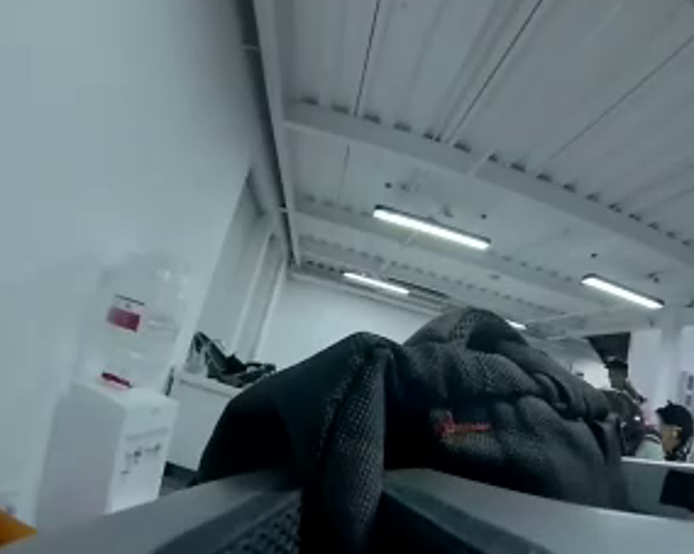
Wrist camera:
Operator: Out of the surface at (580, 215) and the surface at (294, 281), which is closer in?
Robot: the surface at (580, 215)
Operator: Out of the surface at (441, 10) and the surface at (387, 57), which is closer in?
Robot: the surface at (441, 10)
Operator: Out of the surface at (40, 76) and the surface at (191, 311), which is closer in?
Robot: the surface at (40, 76)
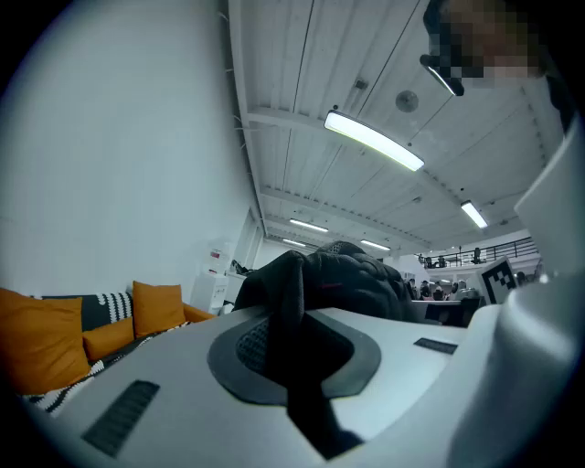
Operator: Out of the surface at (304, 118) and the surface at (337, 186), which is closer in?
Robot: the surface at (304, 118)
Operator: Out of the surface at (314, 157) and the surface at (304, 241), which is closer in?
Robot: the surface at (314, 157)
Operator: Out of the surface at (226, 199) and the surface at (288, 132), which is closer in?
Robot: the surface at (288, 132)
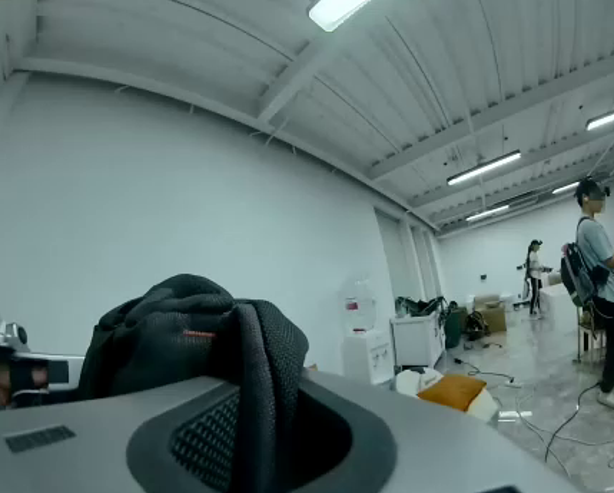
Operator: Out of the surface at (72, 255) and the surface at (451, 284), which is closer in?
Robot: the surface at (72, 255)
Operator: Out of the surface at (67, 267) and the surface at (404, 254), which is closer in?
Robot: the surface at (67, 267)
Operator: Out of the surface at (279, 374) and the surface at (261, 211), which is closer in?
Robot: the surface at (279, 374)
